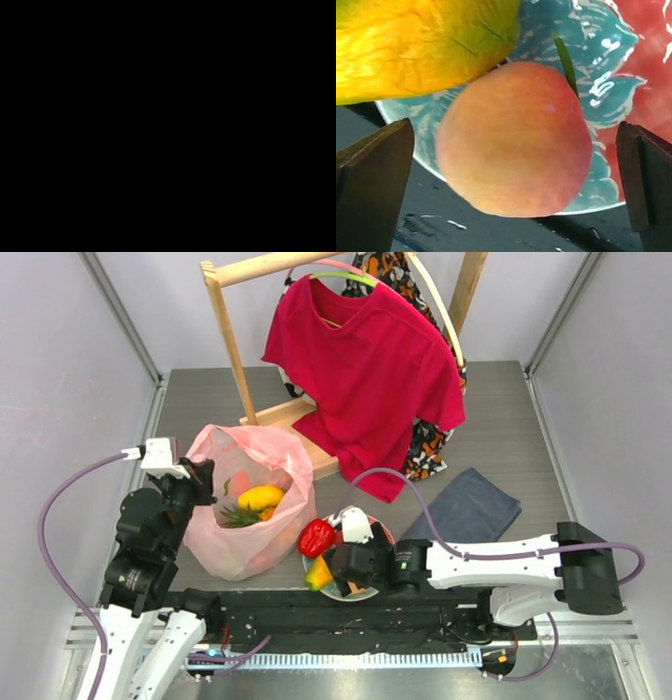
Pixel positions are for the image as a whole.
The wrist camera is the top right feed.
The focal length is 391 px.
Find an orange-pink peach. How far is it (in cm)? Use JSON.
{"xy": [514, 139], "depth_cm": 15.4}
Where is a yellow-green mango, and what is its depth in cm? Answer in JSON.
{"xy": [398, 30], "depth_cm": 15.7}
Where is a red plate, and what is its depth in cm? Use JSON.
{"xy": [671, 0], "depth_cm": 21.1}
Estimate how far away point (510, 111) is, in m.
0.157
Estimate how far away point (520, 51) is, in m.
0.222
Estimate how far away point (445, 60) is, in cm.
16.4
